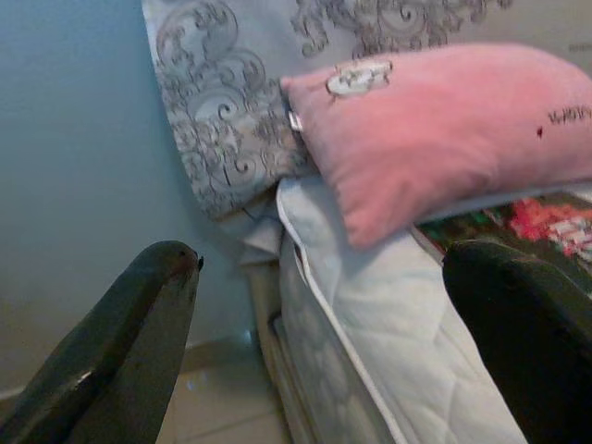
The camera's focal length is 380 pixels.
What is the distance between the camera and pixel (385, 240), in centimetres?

Approximately 39.8 centimetres.

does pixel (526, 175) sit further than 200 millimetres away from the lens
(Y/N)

Y.

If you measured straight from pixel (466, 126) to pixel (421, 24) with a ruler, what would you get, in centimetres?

Approximately 24.2 centimetres.

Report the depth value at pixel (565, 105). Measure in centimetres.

Approximately 41.8 centimetres.

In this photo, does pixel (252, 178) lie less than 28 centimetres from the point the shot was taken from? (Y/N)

N.

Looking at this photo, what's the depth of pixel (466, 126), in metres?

Approximately 0.397 metres.

